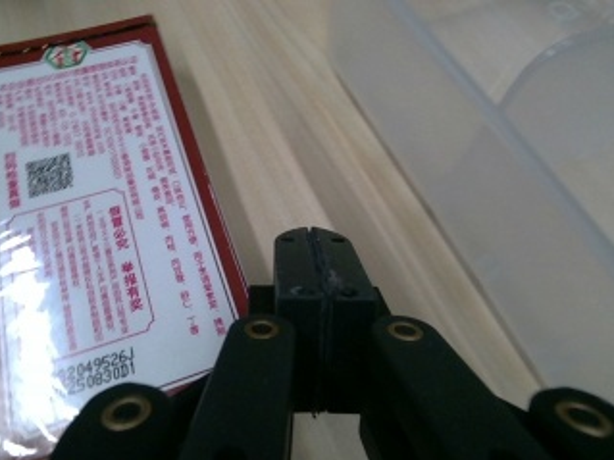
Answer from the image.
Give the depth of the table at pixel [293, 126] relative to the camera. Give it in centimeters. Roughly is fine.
15 cm
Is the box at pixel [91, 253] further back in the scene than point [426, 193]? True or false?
false
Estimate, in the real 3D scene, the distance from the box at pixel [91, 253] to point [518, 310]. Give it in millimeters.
108 mm
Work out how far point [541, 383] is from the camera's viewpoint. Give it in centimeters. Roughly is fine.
12 cm
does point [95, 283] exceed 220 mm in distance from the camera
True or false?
false
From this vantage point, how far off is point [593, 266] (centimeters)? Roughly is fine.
8 cm
